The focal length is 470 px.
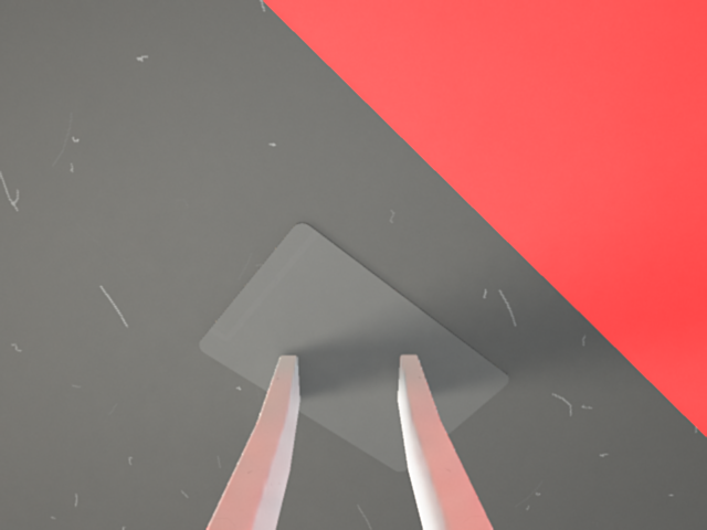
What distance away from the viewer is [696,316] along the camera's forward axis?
0.144 metres

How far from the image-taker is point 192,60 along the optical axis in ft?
0.370

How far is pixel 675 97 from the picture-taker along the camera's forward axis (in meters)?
0.118

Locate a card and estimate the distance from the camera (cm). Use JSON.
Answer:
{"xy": [346, 345], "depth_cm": 14.5}

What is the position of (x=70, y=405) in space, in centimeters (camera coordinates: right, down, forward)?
(-9.4, 4.7, 15.5)

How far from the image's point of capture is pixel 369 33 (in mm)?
111

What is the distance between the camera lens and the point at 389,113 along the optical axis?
119mm

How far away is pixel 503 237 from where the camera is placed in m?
0.132

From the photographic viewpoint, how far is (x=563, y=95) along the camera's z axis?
11.7 cm

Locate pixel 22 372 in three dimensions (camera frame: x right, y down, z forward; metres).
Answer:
(-0.105, 0.034, 0.149)

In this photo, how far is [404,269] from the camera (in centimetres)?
13.6
